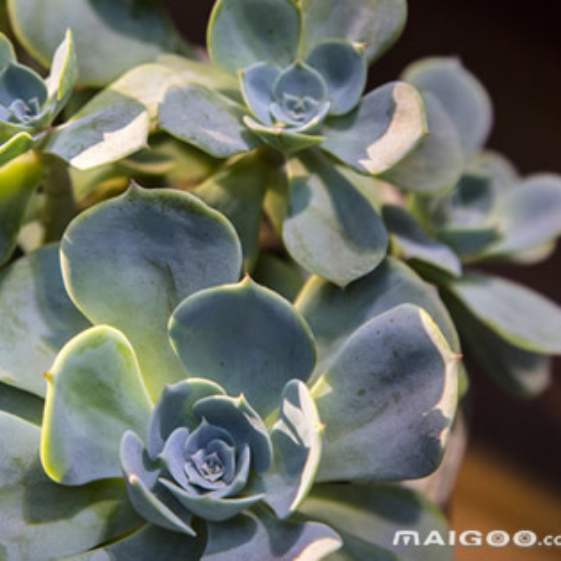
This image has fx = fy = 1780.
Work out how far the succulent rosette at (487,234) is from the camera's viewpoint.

37.8cm

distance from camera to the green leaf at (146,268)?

33.2cm

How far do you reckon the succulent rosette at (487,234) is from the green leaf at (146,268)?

8.8cm

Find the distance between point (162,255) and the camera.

33.2cm

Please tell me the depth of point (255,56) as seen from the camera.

35.7cm

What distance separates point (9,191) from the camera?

35.0cm

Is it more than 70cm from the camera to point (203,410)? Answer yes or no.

No

